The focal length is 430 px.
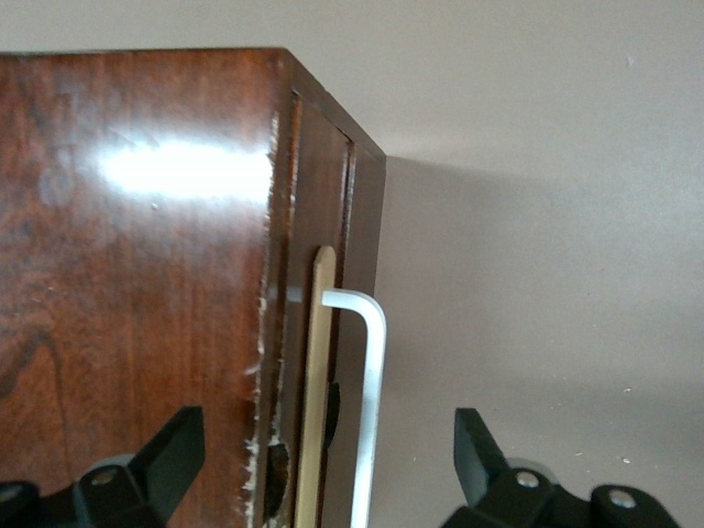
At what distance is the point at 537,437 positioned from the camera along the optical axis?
33.5 centimetres

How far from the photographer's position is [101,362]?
0.171m

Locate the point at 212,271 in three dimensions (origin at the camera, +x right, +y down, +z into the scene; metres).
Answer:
(-0.052, 0.001, 0.155)

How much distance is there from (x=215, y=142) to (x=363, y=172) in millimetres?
131

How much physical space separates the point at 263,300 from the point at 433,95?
0.253 meters

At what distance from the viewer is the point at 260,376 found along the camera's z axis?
155 mm

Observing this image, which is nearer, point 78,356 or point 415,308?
point 78,356

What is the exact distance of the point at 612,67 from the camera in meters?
0.303

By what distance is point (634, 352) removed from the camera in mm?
314

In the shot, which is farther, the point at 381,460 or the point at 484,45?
the point at 381,460

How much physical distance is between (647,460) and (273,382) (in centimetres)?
30.9

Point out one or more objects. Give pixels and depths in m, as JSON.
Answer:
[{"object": "white bar handle", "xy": [367, 408], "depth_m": 0.203}]

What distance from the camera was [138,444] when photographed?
6.67 inches

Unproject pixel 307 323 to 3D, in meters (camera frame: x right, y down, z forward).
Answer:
(-0.022, 0.025, 0.197)

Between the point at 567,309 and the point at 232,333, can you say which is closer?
the point at 232,333

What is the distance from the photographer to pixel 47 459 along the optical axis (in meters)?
0.181

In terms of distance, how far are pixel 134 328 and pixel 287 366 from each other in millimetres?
61

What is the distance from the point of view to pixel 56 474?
181mm
